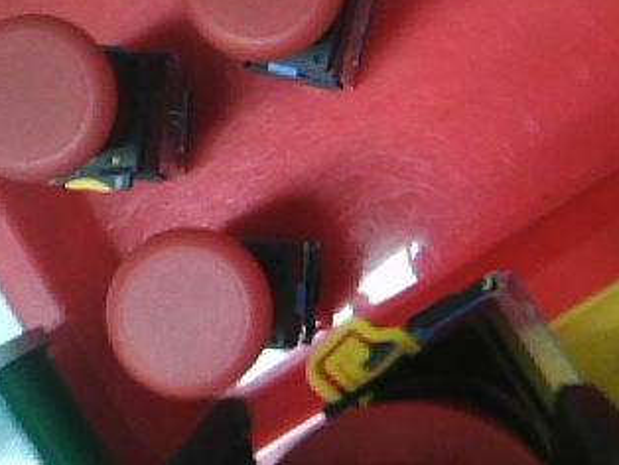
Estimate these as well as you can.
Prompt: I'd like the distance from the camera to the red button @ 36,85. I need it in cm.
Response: 22.3 cm

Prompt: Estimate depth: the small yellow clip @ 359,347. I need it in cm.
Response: 13.0 cm

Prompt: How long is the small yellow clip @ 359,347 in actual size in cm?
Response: 1.4 cm

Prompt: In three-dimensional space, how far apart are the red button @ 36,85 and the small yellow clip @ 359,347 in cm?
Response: 13.1 cm

